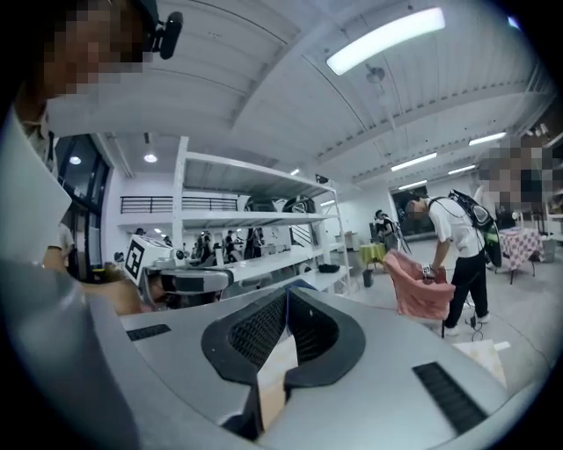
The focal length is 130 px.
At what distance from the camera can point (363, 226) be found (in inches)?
190.27

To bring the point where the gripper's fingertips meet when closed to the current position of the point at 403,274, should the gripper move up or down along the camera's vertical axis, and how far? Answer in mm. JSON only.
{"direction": "down", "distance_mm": 398}

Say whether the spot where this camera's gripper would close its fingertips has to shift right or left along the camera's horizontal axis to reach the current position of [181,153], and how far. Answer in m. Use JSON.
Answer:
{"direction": "left", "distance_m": 0.694}

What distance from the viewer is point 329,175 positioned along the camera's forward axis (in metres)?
3.226

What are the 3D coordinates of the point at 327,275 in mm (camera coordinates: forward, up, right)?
(1791, -744, 584)

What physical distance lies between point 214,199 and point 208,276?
7202 millimetres

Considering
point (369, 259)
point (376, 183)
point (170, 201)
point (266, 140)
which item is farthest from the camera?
point (170, 201)

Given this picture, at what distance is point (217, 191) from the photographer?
1404mm

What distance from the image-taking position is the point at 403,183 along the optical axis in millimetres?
4131

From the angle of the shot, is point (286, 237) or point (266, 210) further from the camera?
point (286, 237)

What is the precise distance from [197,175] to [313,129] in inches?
76.35

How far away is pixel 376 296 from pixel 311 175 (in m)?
2.538

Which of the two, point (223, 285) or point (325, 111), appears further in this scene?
point (325, 111)

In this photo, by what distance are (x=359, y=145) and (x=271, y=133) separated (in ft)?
5.377

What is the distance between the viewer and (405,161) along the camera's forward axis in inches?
115.27

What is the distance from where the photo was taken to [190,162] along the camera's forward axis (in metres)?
0.807

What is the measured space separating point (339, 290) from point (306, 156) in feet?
9.166

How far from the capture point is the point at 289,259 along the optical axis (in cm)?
118.0

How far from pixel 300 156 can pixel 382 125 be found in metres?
1.648

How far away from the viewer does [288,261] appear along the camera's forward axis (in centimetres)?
116.0

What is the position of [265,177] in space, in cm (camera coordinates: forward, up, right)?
(129.4, 46.5, -22.0)

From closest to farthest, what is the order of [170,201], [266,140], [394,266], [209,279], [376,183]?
[209,279]
[394,266]
[266,140]
[376,183]
[170,201]

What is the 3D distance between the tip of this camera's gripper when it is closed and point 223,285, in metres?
0.095

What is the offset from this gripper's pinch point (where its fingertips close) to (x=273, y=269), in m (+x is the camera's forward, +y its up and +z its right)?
(0.929, -0.316, -0.104)

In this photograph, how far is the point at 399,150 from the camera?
2482 mm

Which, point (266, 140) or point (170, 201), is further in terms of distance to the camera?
point (170, 201)

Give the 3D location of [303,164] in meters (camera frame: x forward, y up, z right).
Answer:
(2.540, 1.194, 0.343)
